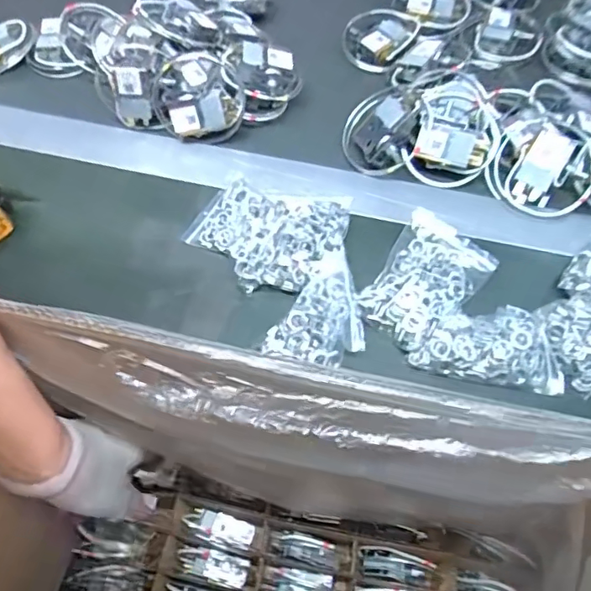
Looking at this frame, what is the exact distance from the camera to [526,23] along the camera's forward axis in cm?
59.9

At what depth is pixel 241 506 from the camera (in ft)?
1.60

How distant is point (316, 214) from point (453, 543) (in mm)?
321

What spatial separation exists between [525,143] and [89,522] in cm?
50.3

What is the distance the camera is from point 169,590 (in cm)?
47.3

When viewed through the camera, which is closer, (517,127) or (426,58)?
(517,127)

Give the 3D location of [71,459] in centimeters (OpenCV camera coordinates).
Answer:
(-14.5, 10.6, 34.3)

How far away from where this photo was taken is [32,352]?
0.31 meters

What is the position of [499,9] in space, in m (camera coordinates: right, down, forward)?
(0.220, -0.308, 0.591)

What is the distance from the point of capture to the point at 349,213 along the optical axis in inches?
18.27

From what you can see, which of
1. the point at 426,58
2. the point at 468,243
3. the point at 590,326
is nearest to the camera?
the point at 590,326

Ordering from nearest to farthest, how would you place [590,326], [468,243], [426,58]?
[590,326]
[468,243]
[426,58]

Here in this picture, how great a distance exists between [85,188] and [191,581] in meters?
0.37

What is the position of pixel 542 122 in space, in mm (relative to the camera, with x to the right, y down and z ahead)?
(218, -153, 482)

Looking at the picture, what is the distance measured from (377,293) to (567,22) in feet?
1.23

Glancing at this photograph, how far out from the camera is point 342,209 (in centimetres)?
46.0

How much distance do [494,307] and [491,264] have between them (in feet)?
0.16

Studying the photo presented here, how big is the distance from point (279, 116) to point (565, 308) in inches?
12.31

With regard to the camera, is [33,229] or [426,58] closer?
[33,229]

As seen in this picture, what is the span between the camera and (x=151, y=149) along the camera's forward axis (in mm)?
509

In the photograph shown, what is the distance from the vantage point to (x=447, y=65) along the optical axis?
0.53 meters

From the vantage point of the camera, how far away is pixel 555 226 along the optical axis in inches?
18.24
